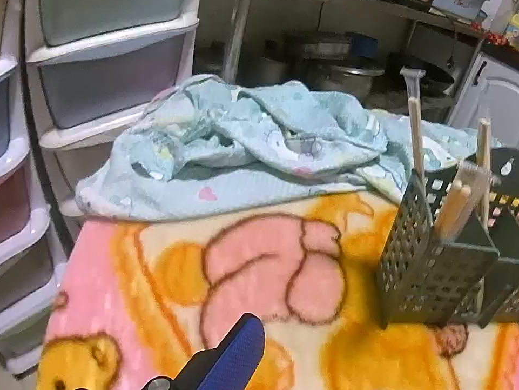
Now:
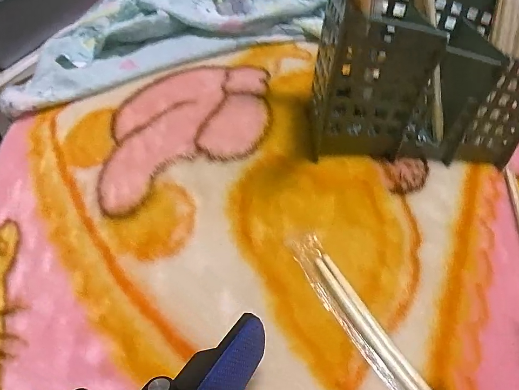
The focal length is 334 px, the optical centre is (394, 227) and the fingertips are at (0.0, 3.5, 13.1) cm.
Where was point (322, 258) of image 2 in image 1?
out of view
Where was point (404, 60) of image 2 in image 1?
[463, 267]
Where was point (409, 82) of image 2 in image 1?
[464, 280]
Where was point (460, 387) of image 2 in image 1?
out of view
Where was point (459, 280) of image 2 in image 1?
out of view
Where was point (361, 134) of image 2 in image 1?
[421, 311]
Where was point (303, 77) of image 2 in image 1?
[369, 239]
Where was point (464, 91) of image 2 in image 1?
[504, 280]
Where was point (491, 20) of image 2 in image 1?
out of view
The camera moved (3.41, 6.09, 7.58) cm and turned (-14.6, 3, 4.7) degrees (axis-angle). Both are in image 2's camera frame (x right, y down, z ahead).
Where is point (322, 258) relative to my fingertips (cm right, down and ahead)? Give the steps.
In image 1: out of view, so can't triangulate
Estimated depth ≈ 18.2 cm
Right of the camera = (x − centre x) × depth ÷ focal length = (322 − 394) × 18.2 ÷ 334 = -3.9 cm
Down from the camera = (y − centre y) × depth ÷ focal length = (258 − 227) × 18.2 ÷ 334 = 1.7 cm
From the fingertips = (right, down, depth) − fingertips = (-3.9, 1.7, 18.2) − (0.0, 3.5, 13.1) = (-3.9, -1.8, 5.1) cm
Between the fingers? no
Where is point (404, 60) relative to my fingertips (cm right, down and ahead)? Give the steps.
In image 1: (463, 267)
Lens distortion: too large to triangulate
Estimated depth ≈ 18.0 cm
Right of the camera ≈ 0.6 cm
Down from the camera ≈ -9.9 cm
From the fingertips = (right, down, depth) − fingertips = (0.6, -9.9, 18.0) − (0.0, 3.5, 13.1) = (0.6, -13.4, 4.9) cm
Between the fingers? no
